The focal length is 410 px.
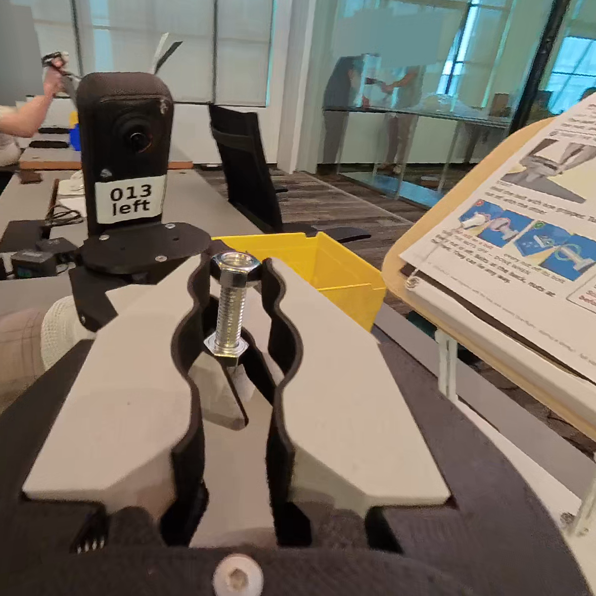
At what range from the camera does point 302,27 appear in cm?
484.4

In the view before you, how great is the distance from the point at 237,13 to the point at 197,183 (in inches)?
166.92

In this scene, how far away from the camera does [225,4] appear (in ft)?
15.240

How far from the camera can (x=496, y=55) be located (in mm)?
5477

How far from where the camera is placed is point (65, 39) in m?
4.040

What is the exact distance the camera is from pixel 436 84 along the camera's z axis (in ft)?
17.591

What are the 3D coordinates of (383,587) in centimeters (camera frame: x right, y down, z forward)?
(1.0, 3.5, 5.1)

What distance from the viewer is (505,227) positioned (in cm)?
39.8

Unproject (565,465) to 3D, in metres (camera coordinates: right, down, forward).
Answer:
(0.269, 0.174, 0.473)

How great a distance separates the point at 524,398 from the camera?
1.737m

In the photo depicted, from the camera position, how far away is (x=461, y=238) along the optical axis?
0.417 meters

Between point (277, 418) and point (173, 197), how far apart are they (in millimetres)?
1484

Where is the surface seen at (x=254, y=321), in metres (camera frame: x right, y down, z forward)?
(-0.021, 0.010, 0.172)

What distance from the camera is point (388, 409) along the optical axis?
81 millimetres
